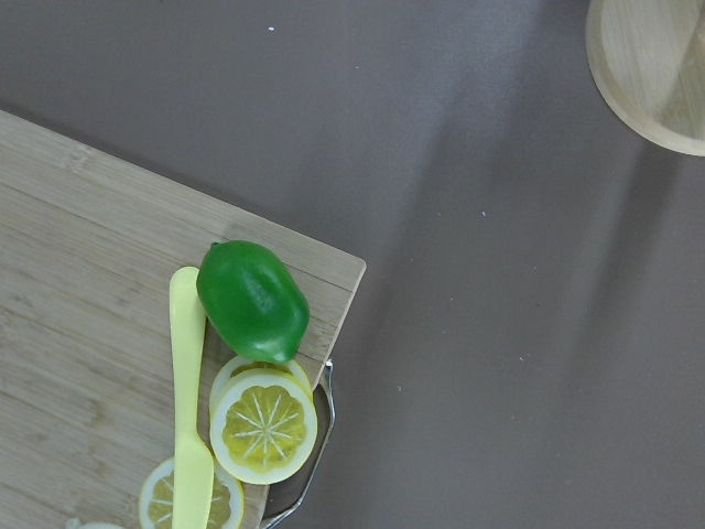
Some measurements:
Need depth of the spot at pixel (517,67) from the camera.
32.5 centimeters
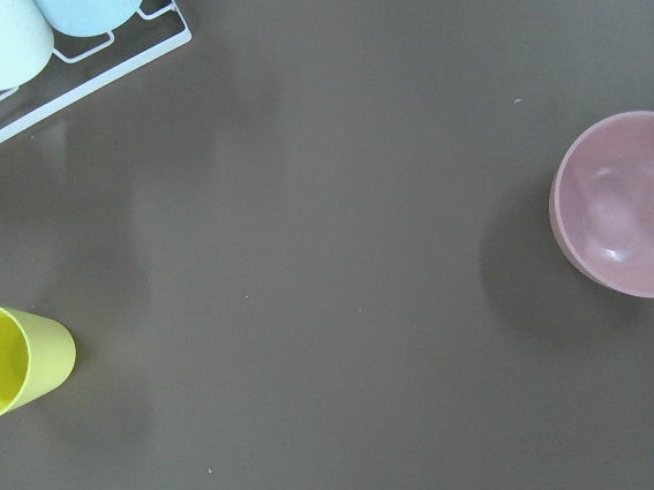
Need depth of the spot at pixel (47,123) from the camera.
44.6 centimeters
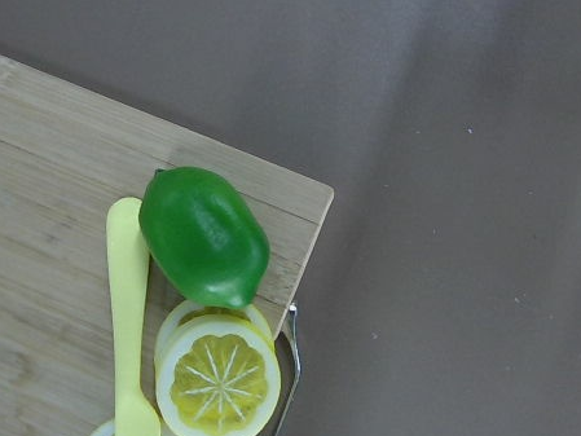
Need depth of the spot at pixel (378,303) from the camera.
31.4 centimeters
